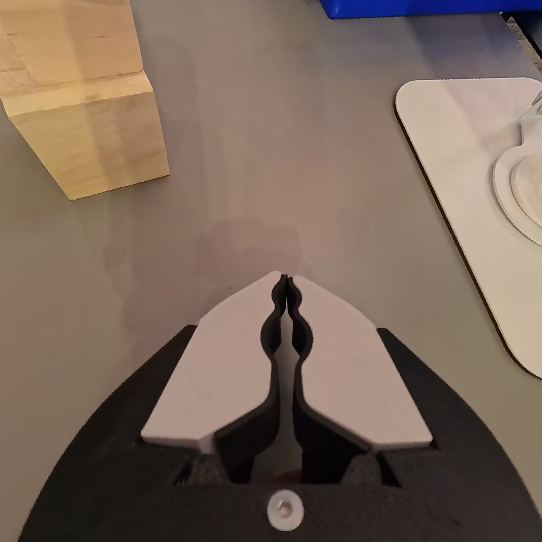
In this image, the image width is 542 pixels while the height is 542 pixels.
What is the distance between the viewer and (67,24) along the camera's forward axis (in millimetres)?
111

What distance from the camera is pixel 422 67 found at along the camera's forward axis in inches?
10.00

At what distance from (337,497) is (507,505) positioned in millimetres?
31

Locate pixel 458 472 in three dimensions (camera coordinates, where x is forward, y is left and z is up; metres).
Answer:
(0.055, -0.036, -0.039)

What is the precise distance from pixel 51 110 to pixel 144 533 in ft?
0.452

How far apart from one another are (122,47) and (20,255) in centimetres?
10.0

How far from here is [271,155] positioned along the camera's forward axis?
19.5 centimetres

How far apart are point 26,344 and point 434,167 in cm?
25.0

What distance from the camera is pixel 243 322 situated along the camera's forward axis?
9.7 cm

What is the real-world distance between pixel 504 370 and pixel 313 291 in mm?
138

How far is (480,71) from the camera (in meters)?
0.266

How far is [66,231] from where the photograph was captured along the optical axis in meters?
0.156

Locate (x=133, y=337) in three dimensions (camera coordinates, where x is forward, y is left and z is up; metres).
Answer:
(0.142, 0.062, -0.031)

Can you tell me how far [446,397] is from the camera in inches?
2.74

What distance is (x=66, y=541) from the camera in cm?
4.8

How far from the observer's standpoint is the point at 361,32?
0.840ft

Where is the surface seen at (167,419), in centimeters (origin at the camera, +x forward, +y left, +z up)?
(6.7, 2.3, -3.4)
